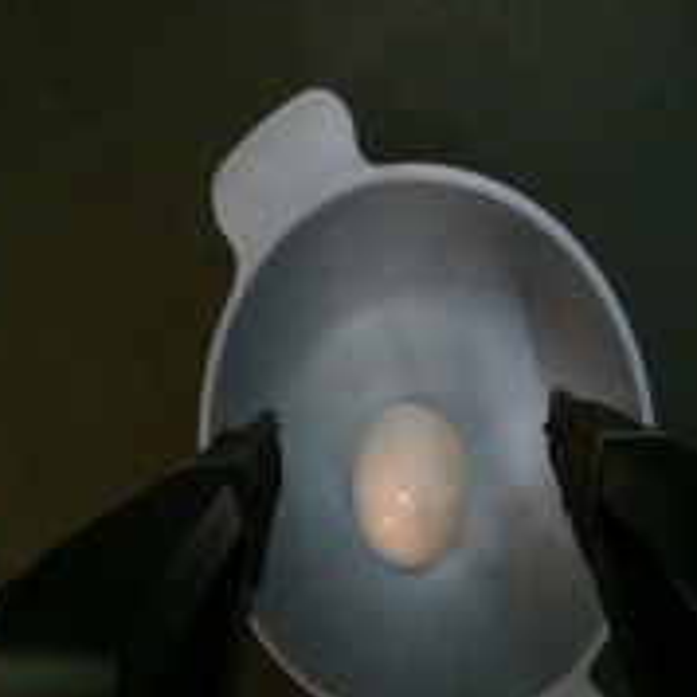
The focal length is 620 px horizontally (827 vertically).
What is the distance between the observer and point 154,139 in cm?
25.1

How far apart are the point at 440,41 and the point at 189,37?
0.319ft

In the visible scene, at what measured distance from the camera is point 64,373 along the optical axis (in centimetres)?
26.9

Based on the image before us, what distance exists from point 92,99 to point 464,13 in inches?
5.87

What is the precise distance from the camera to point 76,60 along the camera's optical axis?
0.826 ft

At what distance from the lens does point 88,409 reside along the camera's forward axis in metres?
0.270

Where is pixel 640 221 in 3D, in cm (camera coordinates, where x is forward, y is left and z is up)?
(23.0, -11.2, 3.7)

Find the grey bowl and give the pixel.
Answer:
[475,291]

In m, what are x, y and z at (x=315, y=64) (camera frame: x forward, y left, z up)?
(0.238, 0.013, 0.082)

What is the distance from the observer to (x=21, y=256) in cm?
26.5

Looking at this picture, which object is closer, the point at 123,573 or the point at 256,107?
the point at 123,573

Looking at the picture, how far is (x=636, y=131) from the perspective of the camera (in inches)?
8.89

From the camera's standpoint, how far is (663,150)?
22.5 centimetres

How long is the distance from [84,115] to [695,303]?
249mm

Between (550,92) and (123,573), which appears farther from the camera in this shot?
(550,92)

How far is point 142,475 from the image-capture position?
27.1cm

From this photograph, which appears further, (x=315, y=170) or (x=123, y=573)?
(x=315, y=170)

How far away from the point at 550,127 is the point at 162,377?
0.174 meters
